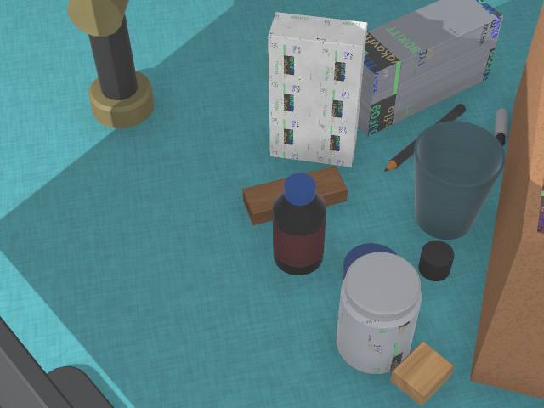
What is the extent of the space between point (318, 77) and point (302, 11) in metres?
0.310

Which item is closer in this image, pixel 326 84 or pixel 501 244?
pixel 501 244

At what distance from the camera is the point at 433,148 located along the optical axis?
87.7 cm

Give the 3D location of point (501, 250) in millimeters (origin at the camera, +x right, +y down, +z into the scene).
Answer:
(208, 42, 754)

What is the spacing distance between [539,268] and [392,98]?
377 millimetres

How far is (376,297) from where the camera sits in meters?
0.718

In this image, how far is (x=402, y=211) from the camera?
0.918 meters

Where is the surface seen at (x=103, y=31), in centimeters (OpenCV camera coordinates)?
(-18.1, -18.5, 89.4)

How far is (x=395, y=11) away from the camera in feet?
3.746

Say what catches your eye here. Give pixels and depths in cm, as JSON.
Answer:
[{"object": "cap", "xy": [436, 260], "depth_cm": 84.2}, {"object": "cup", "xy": [455, 164], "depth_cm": 89.6}]

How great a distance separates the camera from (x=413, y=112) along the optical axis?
1009mm

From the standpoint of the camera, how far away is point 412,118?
39.74 inches

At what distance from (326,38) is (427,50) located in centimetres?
16.3

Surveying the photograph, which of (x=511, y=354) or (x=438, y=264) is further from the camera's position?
(x=438, y=264)

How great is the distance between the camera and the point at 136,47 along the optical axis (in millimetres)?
1099

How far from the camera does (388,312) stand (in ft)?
2.328

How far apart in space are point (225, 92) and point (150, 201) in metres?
0.193

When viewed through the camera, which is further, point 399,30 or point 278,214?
point 399,30
